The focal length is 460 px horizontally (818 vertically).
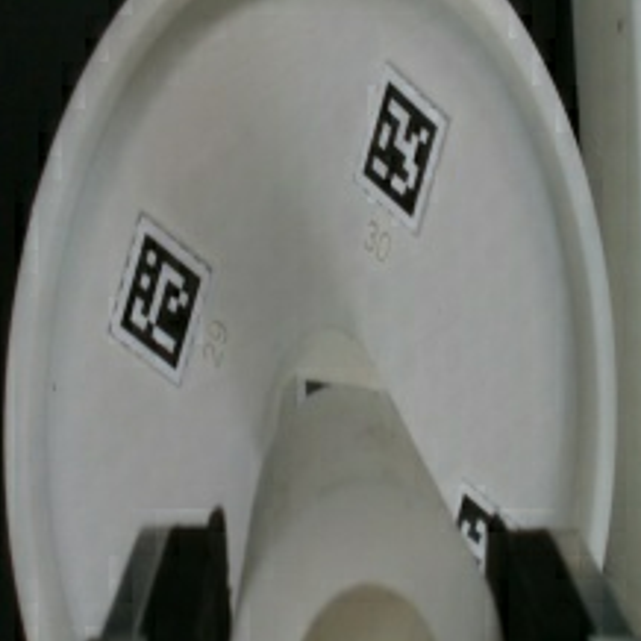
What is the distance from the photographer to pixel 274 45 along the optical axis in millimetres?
160

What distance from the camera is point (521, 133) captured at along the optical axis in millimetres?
168

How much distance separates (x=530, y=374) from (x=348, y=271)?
0.072 metres

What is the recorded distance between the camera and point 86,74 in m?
0.143

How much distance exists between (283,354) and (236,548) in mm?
43

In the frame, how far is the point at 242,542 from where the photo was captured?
167mm

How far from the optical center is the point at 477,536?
0.574 ft

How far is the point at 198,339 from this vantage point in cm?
16.2

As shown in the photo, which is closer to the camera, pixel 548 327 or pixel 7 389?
pixel 7 389

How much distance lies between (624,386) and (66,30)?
20.4 centimetres

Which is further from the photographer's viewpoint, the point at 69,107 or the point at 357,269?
the point at 357,269

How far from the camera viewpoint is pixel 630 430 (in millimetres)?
162

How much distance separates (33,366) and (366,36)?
0.412 ft

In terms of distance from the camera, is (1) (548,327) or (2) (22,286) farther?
(1) (548,327)

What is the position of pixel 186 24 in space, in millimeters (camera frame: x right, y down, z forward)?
(-45, -55, 155)

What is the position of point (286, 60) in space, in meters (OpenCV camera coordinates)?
(-0.012, -0.051, 0.160)

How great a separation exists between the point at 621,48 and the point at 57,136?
0.592 ft

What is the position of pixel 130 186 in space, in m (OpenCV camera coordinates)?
(-0.064, -0.025, 0.158)

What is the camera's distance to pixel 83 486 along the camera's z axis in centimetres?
16.1

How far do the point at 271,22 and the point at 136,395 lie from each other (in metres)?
0.086

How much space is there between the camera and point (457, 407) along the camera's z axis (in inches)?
6.77
